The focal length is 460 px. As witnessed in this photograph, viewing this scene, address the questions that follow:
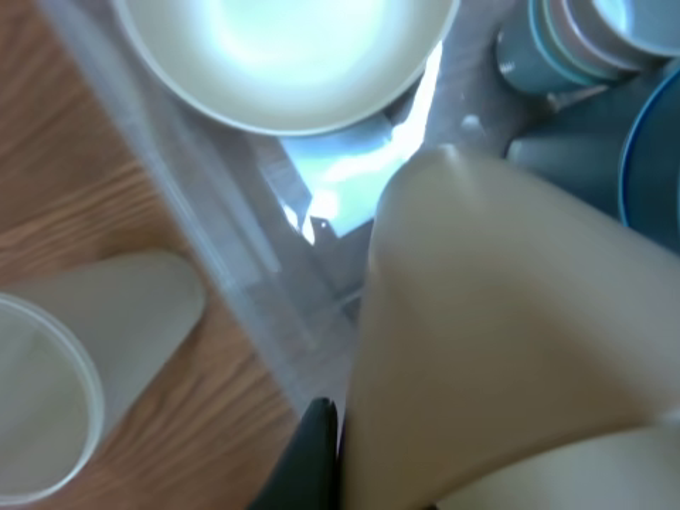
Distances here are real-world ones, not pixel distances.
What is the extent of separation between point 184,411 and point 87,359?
201 mm

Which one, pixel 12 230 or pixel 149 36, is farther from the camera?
pixel 12 230

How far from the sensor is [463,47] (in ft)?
0.995

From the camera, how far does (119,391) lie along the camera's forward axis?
0.201 metres

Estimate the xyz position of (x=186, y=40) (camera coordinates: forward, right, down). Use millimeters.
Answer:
(254, -85, -118)

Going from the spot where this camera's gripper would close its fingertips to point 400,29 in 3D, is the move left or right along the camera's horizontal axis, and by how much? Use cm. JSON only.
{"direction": "right", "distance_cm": 3.4}

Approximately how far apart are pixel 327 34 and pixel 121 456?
357mm

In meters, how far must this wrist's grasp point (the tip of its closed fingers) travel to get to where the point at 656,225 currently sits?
0.107

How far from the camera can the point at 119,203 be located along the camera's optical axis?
0.337m

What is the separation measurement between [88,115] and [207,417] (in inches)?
9.51

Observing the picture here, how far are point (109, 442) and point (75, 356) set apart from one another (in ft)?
0.778

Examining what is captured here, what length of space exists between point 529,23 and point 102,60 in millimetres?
200

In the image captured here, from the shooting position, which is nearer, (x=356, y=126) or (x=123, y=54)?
(x=123, y=54)

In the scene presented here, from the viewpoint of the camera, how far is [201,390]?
360 mm

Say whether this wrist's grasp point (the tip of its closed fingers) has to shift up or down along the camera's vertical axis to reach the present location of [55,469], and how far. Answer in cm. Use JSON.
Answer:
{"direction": "down", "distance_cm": 5.8}

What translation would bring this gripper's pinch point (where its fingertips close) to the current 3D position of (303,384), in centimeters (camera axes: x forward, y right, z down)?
(25.9, -2.8, 6.6)

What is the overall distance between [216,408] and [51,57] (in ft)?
0.922

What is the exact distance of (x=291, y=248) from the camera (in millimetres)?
335

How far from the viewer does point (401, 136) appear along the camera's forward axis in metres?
0.314

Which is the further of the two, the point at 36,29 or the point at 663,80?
the point at 36,29

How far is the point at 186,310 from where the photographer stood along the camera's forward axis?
12.21 inches

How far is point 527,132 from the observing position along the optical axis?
0.960 ft

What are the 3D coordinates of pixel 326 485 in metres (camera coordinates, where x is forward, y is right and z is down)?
(0.063, -0.002, 0.032)

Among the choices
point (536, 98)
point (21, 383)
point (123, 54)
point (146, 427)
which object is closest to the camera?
point (123, 54)

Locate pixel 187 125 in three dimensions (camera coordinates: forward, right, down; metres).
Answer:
(0.324, -0.107, -0.091)

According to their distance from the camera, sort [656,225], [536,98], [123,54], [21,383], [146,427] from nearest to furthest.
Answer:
[656,225], [123,54], [21,383], [536,98], [146,427]

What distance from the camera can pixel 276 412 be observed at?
0.360m
